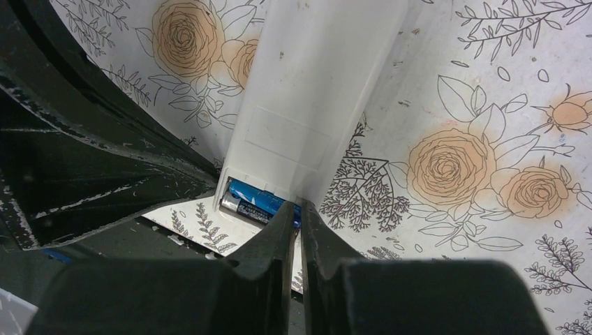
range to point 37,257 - 22.1 centimeters
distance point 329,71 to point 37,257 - 25.0 centimeters
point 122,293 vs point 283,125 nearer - point 122,293
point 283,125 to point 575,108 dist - 12.7 centimeters
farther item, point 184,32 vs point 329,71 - point 184,32
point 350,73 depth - 12.6 centimeters
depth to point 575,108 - 12.9 centimeters
